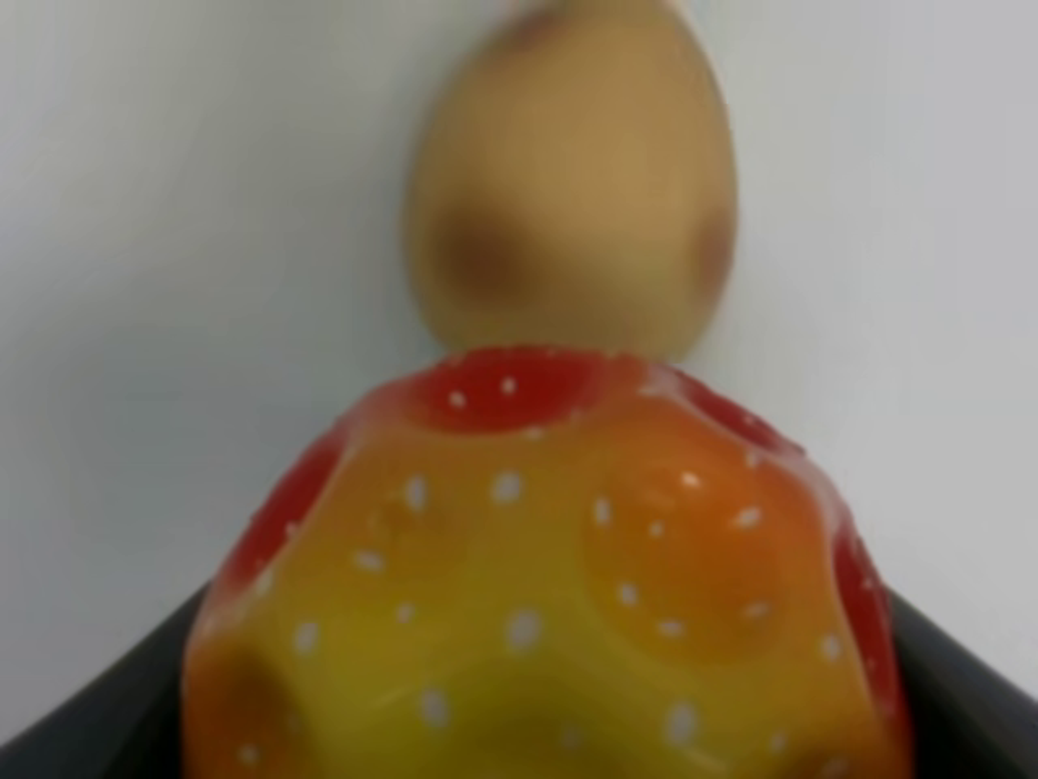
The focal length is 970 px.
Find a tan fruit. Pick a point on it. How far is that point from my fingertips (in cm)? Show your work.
Where the fingertips would meet: pixel (553, 647), depth ≈ 12.0 cm
Tan fruit: pixel (568, 185), depth ≈ 15.6 cm
Ahead = object depth - fingertip depth = 15.6 - 12.0 = 3.6 cm
Right of the fingertips ≈ 0.4 cm
Down from the fingertips ≈ -6.4 cm
Straight-line distance = √(ahead² + right² + down²) = √(3.6² + 0.4² + (-6.4)²) = 7.4 cm
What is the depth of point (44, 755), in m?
0.077
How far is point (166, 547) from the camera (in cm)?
21.2
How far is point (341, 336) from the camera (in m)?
0.212
